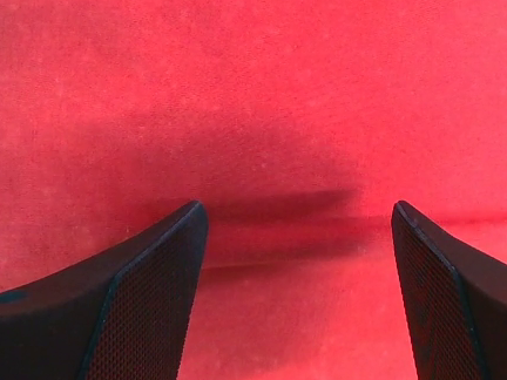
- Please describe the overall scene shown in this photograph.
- A red, fabric-like surface fills nearly the entire view, with a crease or fold running across its lower part and soft shadows falling on it. Two dark, textured gripper fingers extend into the picture from the lower left and lower right corners. No other objects are visible between them.
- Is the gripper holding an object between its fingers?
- No, there is no object held between the fingers.
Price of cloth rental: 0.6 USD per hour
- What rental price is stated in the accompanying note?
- 0.6 USD per hour
- Sideways distance, fingertips to the red cloth at (324, 79), in centimetres?
- right 1.0 cm
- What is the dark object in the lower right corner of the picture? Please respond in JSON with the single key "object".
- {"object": "gripper finger"}
